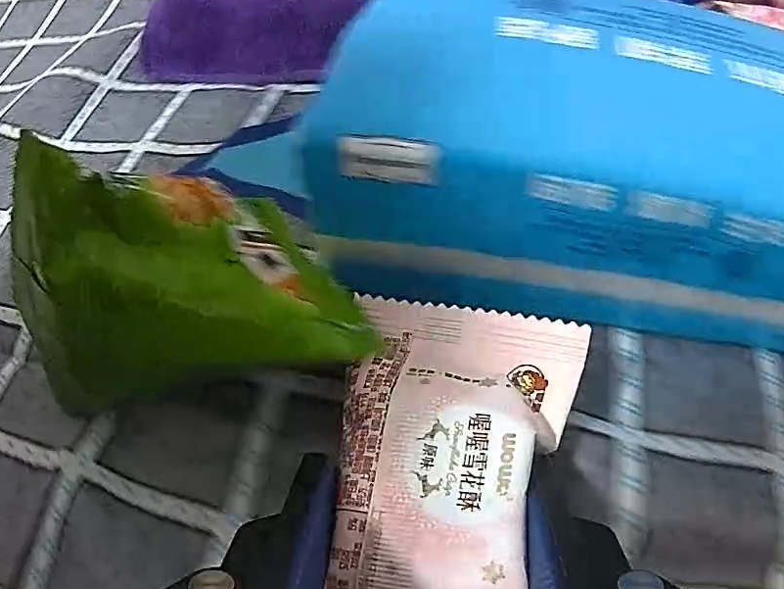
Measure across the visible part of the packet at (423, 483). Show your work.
Actual span ≈ 3.5 cm
Endpoints: (341, 472), (526, 498)
Span in pixels = √((526 - 341)² + (498 - 472)²) = 187 px
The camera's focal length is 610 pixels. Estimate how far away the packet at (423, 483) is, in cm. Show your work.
Distance = focal length × actual span / span in pixels = 610 × 3.5 / 187 = 11.4 cm
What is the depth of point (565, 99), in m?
0.12
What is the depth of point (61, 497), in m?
0.12
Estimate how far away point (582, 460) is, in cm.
13.0
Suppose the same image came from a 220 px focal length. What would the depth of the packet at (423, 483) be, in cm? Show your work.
Distance = focal length × actual span / span in pixels = 220 × 3.5 / 187 = 4.1 cm
